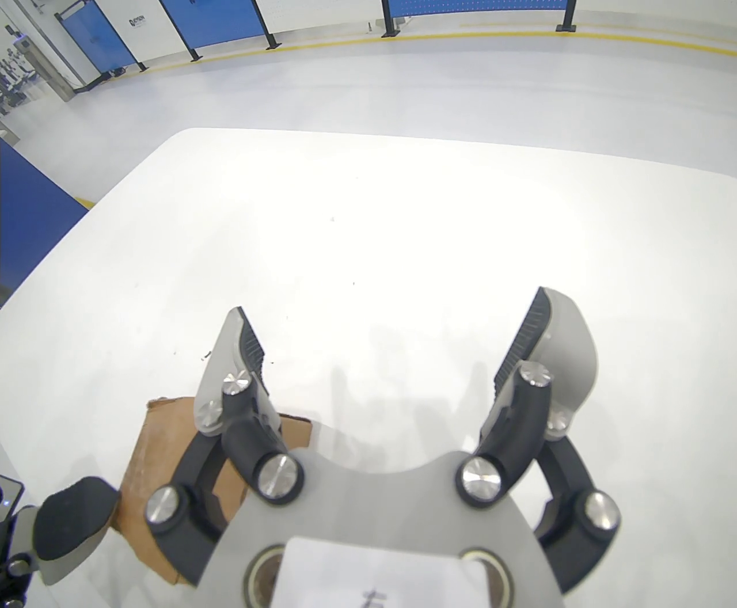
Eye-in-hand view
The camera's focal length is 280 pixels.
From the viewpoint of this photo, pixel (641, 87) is 1.48 m away.
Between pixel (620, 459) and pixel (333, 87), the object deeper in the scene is pixel (333, 87).
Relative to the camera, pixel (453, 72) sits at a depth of 1.92 m.
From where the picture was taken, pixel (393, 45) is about 2.39 m away.
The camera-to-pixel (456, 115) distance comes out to 1.64 m.
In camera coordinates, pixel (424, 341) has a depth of 0.25 m.
